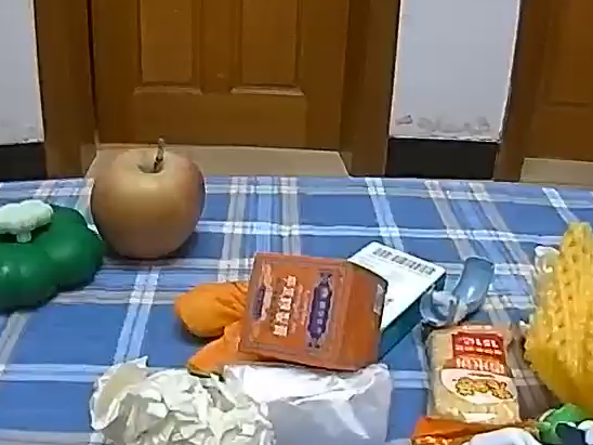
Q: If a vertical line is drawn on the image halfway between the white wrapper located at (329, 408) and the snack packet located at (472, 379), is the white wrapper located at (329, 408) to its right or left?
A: Left.
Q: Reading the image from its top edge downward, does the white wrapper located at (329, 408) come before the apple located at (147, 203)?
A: No.
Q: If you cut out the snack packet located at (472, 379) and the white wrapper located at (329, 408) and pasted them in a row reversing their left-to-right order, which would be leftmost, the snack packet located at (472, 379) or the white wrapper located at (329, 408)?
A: The snack packet.
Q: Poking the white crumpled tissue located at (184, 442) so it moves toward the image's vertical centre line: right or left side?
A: Left.
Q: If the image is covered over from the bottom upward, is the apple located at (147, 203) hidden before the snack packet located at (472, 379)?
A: No.
